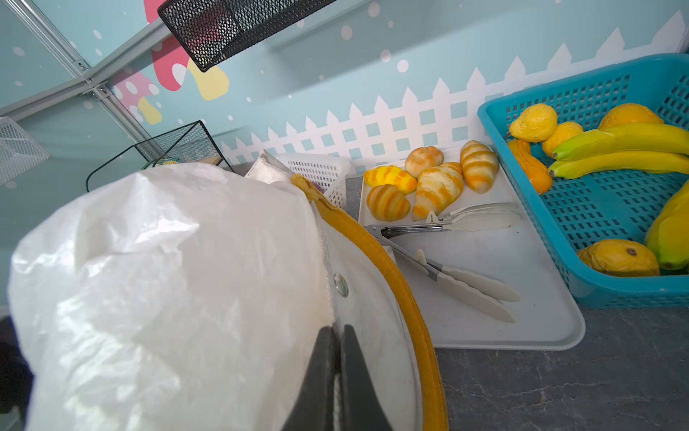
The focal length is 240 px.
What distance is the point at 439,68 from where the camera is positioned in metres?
0.450

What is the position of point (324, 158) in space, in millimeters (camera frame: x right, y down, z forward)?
(-30, -96, 515)

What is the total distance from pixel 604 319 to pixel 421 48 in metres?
0.443

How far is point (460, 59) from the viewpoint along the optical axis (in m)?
0.432

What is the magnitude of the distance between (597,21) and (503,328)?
0.441 metres

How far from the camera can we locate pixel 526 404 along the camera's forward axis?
24.0 cm

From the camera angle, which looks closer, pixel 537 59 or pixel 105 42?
pixel 537 59

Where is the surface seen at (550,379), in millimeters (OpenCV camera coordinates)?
(216, 165, 246)

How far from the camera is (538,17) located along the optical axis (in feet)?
1.218

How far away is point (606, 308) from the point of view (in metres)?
0.263

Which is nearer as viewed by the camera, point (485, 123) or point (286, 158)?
point (485, 123)

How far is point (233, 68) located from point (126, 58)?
0.879 ft

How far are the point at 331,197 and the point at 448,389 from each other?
30.3 cm

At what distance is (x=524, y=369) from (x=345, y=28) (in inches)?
21.35

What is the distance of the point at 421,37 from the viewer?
1.399 ft

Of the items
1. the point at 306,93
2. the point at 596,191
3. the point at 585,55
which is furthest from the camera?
the point at 306,93

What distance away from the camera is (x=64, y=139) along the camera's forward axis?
625mm

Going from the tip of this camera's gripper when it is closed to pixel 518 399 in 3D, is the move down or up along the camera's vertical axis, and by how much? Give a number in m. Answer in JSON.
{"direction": "down", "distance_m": 0.133}

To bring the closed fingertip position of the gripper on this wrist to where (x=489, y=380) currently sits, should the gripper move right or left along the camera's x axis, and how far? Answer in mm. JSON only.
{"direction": "right", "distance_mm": 164}

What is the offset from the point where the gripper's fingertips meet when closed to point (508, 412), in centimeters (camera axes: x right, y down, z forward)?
(17.0, 14.2, 14.6)

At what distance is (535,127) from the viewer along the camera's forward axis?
0.392 m

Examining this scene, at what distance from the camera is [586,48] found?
380mm

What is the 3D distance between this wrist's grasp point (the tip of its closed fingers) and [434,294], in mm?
289

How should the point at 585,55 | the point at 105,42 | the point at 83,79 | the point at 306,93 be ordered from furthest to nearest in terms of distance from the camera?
the point at 83,79
the point at 105,42
the point at 306,93
the point at 585,55

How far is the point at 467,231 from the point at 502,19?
0.321m

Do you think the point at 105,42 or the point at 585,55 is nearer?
the point at 585,55

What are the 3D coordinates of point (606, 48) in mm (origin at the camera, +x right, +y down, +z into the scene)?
(416, -228, 374)
